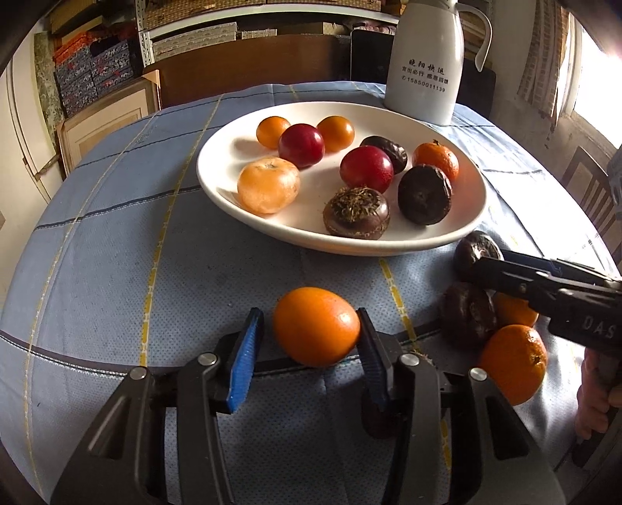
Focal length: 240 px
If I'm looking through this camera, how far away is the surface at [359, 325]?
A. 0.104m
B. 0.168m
A
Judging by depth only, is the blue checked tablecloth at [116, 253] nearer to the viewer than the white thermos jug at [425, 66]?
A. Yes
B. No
A
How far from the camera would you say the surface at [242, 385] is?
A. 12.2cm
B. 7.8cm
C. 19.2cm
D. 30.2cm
B
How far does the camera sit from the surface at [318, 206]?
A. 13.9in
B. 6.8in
B
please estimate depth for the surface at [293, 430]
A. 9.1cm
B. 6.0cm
A
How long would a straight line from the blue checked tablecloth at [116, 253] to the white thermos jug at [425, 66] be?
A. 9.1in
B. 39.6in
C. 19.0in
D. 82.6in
C
